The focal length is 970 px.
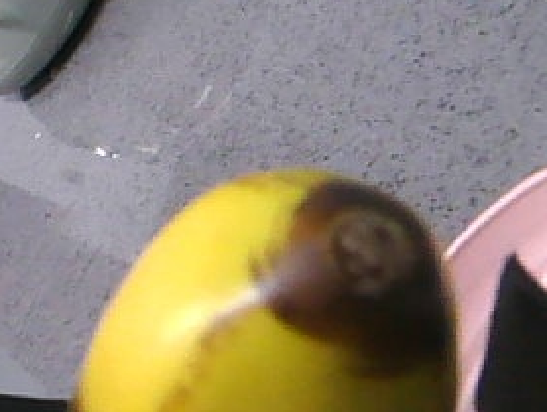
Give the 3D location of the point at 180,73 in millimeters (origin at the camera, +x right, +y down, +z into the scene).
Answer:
(-59, -84, 616)

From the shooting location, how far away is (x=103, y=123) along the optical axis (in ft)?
2.238

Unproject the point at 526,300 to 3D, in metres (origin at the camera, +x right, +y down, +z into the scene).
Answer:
(0.030, 0.011, 0.124)

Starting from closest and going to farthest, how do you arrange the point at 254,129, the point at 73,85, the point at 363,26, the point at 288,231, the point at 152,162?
1. the point at 288,231
2. the point at 363,26
3. the point at 254,129
4. the point at 152,162
5. the point at 73,85

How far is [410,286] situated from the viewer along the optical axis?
8.5 cm

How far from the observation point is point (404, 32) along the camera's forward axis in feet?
1.472

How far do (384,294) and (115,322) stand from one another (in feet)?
0.103

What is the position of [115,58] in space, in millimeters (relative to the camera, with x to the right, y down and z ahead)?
(-118, -110, 714)

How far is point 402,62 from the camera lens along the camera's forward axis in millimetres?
442

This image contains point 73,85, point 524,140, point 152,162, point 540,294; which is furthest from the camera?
point 73,85

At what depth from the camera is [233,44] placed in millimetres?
575

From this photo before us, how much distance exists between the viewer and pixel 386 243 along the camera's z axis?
8.5cm

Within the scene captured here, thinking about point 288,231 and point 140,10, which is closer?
point 288,231

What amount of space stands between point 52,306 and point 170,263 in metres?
0.557

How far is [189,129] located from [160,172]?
33 millimetres

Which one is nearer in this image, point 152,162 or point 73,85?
point 152,162

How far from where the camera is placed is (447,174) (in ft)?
1.286

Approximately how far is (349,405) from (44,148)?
70.3 cm

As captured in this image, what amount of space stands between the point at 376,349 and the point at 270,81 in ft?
1.472

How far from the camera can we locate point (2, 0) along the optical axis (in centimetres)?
75.1

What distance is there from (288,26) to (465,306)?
0.240 meters

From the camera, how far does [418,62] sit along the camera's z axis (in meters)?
0.433

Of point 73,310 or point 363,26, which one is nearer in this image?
point 363,26
